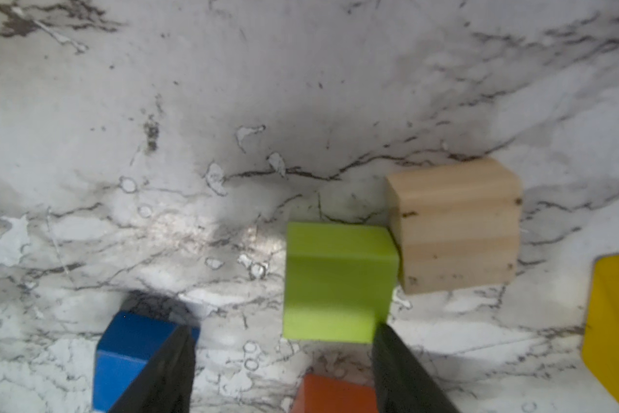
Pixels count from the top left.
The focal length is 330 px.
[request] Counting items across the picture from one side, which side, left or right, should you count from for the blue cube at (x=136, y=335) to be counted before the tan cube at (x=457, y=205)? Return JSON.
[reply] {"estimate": "left"}
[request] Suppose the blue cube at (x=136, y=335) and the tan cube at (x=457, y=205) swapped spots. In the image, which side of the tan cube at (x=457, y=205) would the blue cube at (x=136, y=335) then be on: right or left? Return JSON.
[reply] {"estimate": "right"}
